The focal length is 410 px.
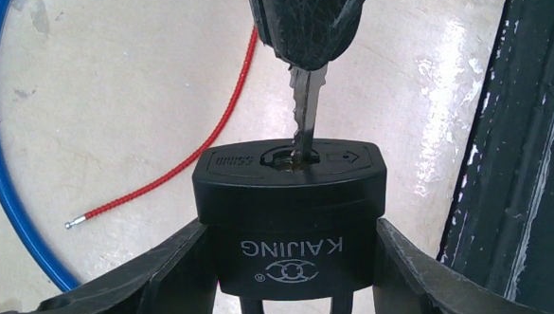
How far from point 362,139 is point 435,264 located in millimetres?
247

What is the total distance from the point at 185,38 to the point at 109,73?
0.226 ft

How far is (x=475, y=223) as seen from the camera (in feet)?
1.06

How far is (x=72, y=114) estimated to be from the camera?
0.35 m

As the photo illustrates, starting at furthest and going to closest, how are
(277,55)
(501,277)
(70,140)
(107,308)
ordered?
1. (70,140)
2. (501,277)
3. (277,55)
4. (107,308)

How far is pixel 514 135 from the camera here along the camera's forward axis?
32.1 cm

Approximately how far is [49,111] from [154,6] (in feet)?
0.40

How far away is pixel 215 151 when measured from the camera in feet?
0.43

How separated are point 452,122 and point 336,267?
0.820ft

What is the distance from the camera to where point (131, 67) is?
34.9 centimetres

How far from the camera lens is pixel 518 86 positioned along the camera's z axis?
322 millimetres

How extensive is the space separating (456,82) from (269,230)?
275 millimetres

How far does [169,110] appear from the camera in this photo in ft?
1.14

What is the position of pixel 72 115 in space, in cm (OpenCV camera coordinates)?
(-16.7, -3.4, 35.2)

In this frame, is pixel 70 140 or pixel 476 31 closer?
pixel 476 31

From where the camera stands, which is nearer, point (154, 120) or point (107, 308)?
point (107, 308)

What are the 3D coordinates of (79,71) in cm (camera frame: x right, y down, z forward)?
(-16.2, -7.0, 35.2)

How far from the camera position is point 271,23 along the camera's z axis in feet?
0.31

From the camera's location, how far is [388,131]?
13.14 inches

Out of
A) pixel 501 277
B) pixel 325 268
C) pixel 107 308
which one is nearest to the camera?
pixel 107 308

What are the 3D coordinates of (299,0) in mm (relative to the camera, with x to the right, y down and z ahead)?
(5, -35, 91)

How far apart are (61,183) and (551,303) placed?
16.48 inches
